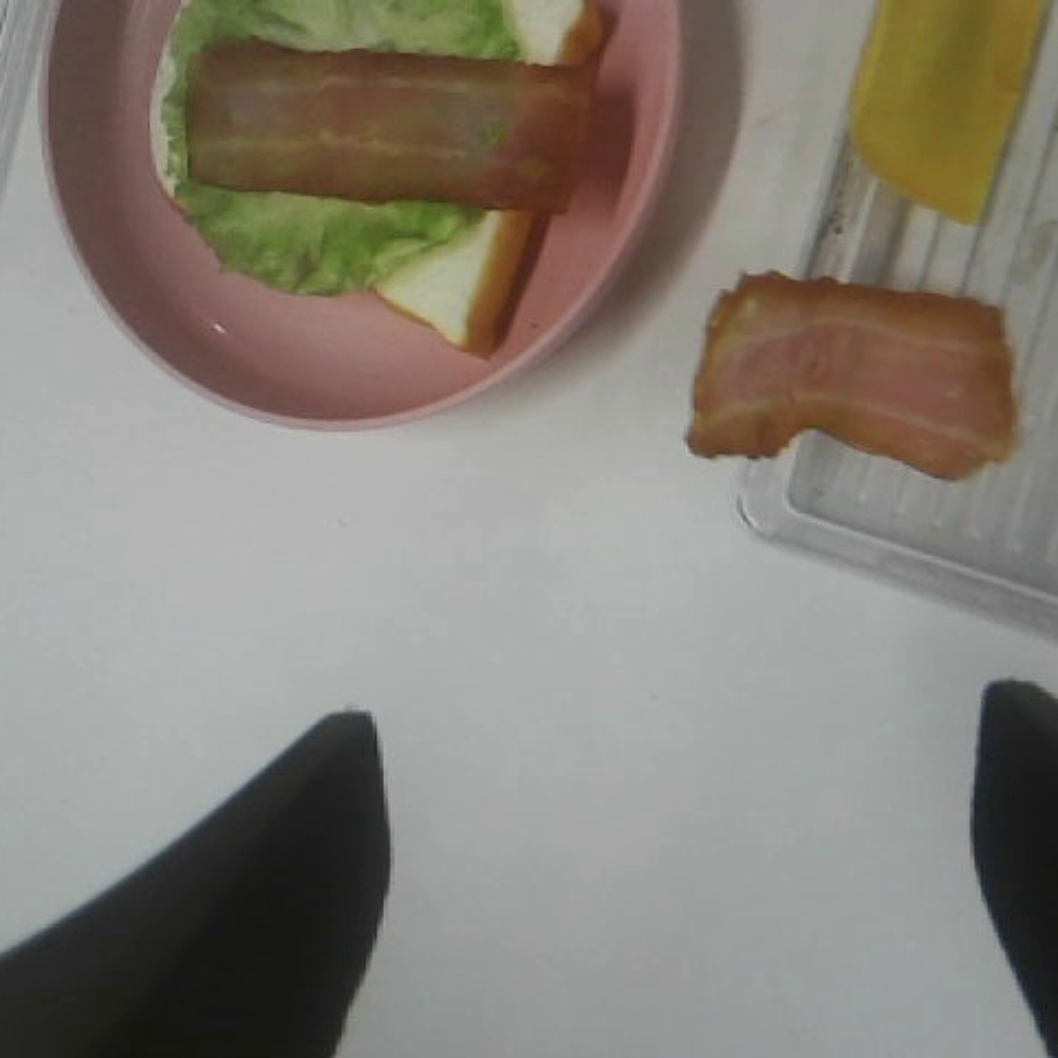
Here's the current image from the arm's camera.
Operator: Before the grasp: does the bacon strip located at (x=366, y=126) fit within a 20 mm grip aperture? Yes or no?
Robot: no
